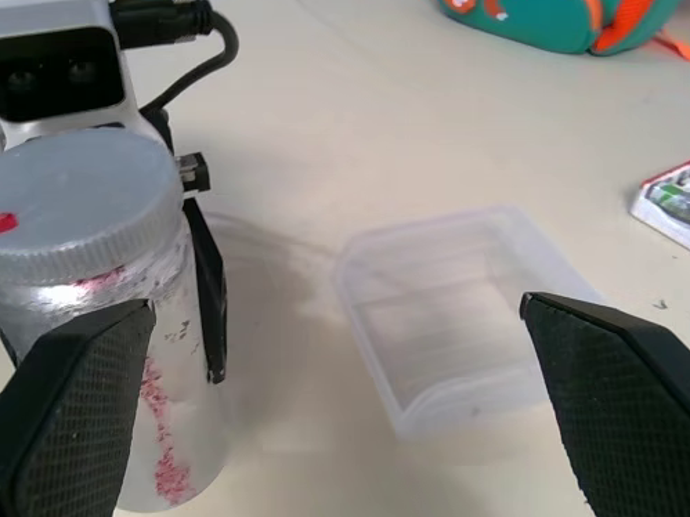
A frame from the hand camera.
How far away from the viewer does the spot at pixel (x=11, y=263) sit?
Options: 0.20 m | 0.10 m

0.10 m

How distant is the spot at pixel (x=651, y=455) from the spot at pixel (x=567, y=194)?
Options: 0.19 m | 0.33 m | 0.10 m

0.33 m

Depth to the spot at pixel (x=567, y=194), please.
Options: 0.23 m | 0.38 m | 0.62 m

0.38 m

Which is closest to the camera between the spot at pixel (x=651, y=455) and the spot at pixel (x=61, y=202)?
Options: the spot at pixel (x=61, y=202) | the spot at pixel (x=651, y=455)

the spot at pixel (x=651, y=455)

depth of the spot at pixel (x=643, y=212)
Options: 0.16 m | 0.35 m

0.35 m

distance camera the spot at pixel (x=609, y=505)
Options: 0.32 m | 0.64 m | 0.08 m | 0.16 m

0.08 m

